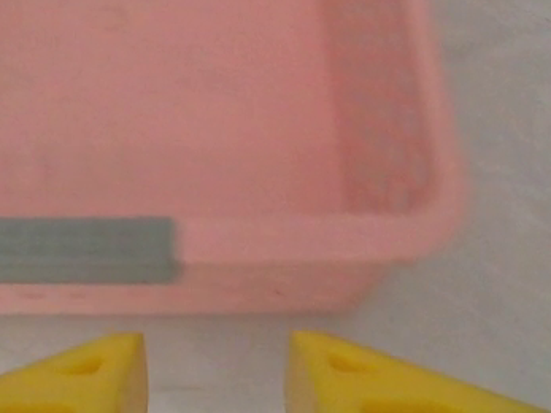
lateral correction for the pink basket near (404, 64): 2.1 in to the right
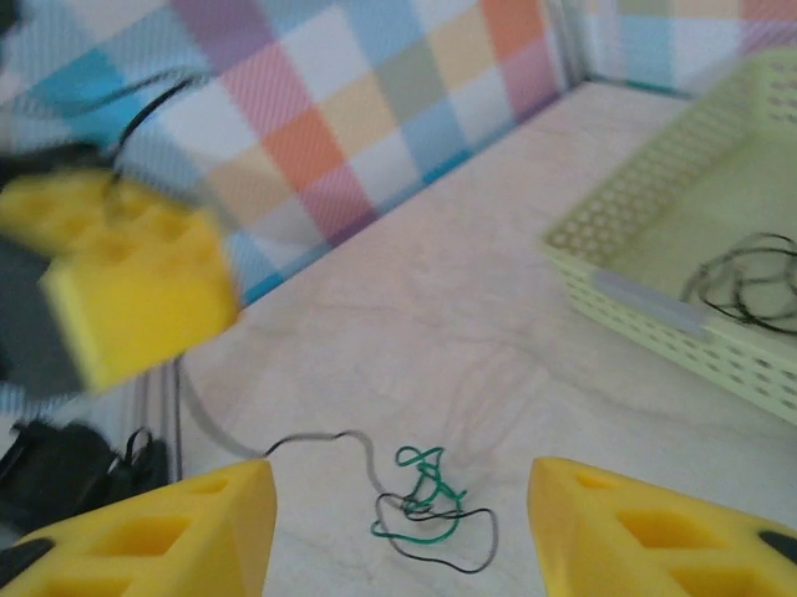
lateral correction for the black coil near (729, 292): 10.0 in to the right
